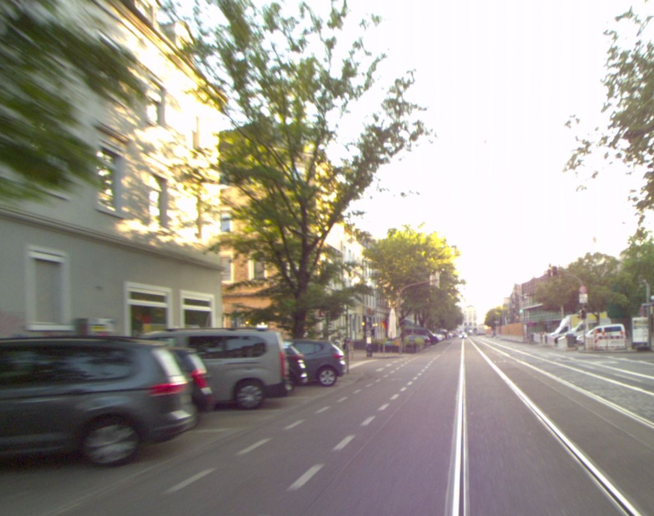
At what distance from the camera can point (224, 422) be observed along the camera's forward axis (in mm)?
11544

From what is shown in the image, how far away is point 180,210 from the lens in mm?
23198

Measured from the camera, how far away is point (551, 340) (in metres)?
51.1

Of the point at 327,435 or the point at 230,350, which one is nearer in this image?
the point at 327,435

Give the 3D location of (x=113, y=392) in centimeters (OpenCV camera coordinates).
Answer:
(-253, 173, 754)

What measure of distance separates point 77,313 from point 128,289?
2376 mm

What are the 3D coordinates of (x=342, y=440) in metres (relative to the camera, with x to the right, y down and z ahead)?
(0.32, 3.01, 8.92)

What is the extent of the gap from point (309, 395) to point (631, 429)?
9.93 meters

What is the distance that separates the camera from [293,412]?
1273cm

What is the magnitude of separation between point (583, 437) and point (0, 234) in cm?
1374

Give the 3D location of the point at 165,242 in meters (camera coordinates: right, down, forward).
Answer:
(-5.35, -0.39, 21.95)

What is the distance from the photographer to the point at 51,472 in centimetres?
802

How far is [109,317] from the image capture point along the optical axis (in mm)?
18476

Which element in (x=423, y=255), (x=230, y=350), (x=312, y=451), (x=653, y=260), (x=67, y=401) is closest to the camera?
(x=67, y=401)

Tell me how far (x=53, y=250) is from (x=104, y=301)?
7.55 ft

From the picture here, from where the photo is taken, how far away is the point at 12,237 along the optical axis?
15482 millimetres

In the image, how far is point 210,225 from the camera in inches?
1006

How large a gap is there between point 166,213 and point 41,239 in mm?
6260

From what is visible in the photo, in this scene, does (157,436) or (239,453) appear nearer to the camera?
(157,436)

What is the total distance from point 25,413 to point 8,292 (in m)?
8.70

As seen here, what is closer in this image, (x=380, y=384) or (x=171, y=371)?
(x=171, y=371)

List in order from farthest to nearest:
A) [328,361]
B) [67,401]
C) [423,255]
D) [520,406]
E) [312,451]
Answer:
[423,255]
[328,361]
[520,406]
[312,451]
[67,401]

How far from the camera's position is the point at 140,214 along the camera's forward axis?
20.5 m
